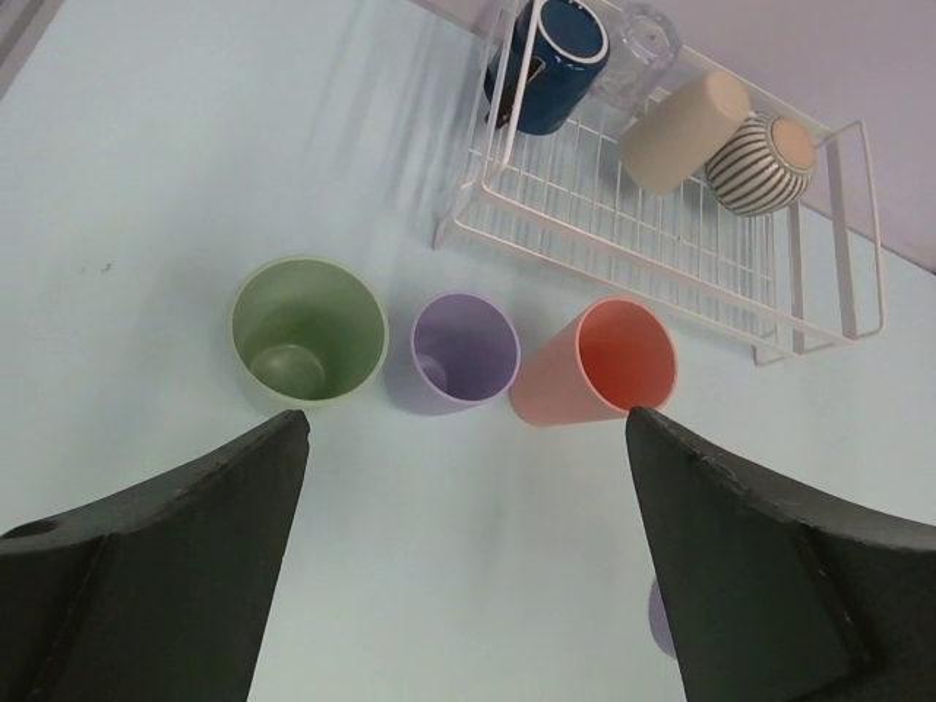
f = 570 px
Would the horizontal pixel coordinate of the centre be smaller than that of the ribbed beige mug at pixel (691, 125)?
yes
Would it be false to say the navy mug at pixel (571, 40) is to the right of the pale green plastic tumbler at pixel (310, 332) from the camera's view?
no
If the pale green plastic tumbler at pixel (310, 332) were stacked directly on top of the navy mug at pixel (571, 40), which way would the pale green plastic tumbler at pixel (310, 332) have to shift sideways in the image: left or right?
right
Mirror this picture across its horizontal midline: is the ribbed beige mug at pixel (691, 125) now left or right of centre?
right
